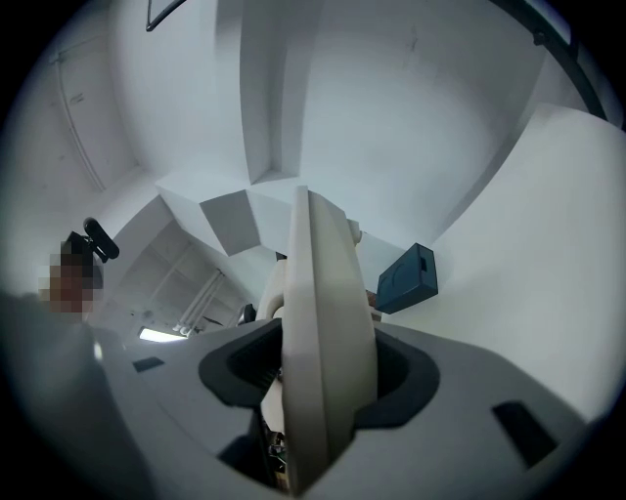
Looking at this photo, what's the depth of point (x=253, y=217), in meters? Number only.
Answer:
0.671
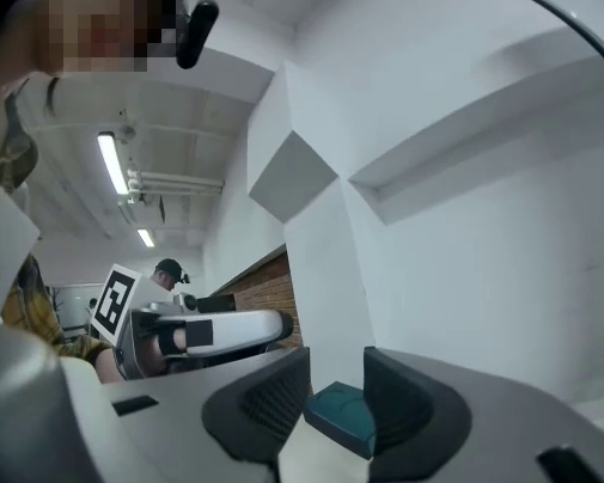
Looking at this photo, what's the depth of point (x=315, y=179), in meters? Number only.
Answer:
0.599
